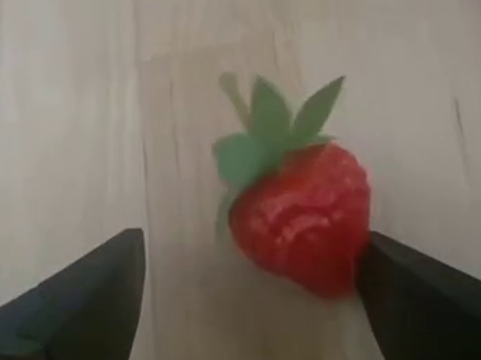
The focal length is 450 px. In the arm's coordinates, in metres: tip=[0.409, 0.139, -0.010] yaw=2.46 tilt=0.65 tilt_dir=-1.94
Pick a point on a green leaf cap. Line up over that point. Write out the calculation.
Green leaf cap: pixel (248, 152)
Spot straight below the gripper: (257, 257)
Error right in the image ≈ -0.002 m
Error up in the image ≈ 0.026 m
Image right, in the arm's axes = (cos(yaw), sin(yaw)) = (cos(2.46), sin(2.46)) = (-0.777, 0.630)
Image up, in the arm's axes = (-sin(yaw), cos(yaw)) = (-0.630, -0.777)
Move = error right · image right + error up · image up = -0.002 · (-0.777, 0.630) + 0.026 · (-0.630, -0.777) = (-0.015, -0.021) m
Target = tip + move = (0.409, 0.139) + (-0.015, -0.021) = (0.394, 0.118) m
Length of the move = √((-0.015)² + (-0.021)²) = 0.026 m
Lined up to begin with (within 0.02 m)? 0.026 ≥ 0.02, so no
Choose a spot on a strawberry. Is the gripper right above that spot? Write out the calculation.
Strawberry: pixel (294, 211)
Spot straight below the gripper: (257, 257)
Error right in the image ≈ 0.010 m
Error up in the image ≈ 0.008 m
Image right, in the arm's axes = (cos(yaw), sin(yaw)) = (cos(2.46), sin(2.46)) = (-0.777, 0.630)
Image up, in the arm's axes = (-sin(yaw), cos(yaw)) = (-0.630, -0.777)
Move = error right · image right + error up · image up = 0.010 · (-0.777, 0.630) + 0.008 · (-0.630, -0.777) = (-0.013, 0.000) m
Target = tip + move = (0.409, 0.139) + (-0.013, 0.000) = (0.396, 0.139) m
Length of the move = √((-0.013)² + 0.000²) = 0.013 m
Lined up (within 0.02 m)? 0.013 < 0.02, so yes
